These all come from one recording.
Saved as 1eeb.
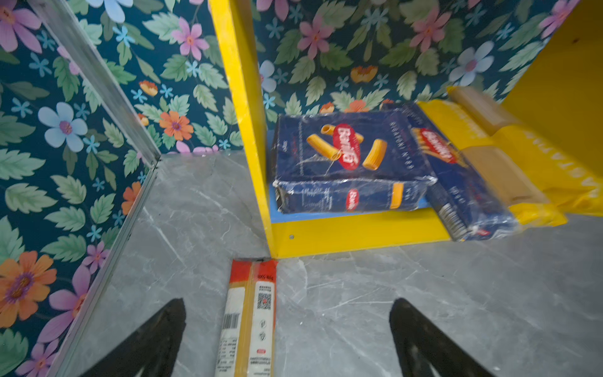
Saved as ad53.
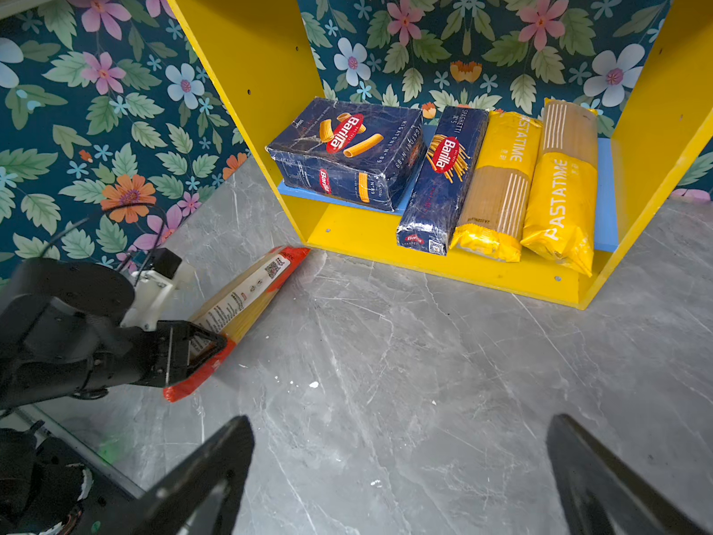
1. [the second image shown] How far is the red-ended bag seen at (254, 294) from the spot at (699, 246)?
In the real scene, the red-ended bag seen at (254, 294) and the spot at (699, 246) are separated by 0.728 meters, point to point.
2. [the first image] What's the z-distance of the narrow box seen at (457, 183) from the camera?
The camera sees the narrow box seen at (457, 183) at a depth of 0.275 meters.
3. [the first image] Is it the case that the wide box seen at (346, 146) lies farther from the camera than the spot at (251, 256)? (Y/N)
N
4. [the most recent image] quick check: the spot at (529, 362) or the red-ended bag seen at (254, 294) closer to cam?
Between the spot at (529, 362) and the red-ended bag seen at (254, 294), the one more in the foreground is the spot at (529, 362).
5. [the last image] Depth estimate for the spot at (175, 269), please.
Seen from the camera, the spot at (175, 269) lies at a depth of 0.405 meters.
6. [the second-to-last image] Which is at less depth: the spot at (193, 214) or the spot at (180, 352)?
The nearer to the camera, of the spot at (193, 214) and the spot at (180, 352), is the spot at (180, 352).
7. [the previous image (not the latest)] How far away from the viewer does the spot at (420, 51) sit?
The spot at (420, 51) sits 0.470 meters from the camera.
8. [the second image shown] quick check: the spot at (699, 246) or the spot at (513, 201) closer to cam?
Comparing the spot at (699, 246) and the spot at (513, 201), the smaller distance from the camera belongs to the spot at (513, 201).
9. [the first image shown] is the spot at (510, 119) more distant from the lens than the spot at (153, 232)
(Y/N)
N
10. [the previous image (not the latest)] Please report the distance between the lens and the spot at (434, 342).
In camera coordinates, the spot at (434, 342) has a depth of 0.067 meters.
